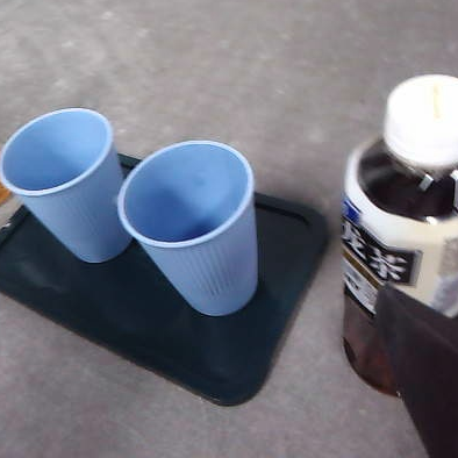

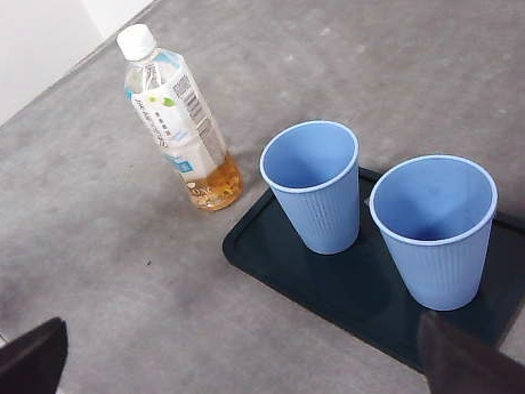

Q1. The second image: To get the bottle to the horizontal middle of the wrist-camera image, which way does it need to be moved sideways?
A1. Right.

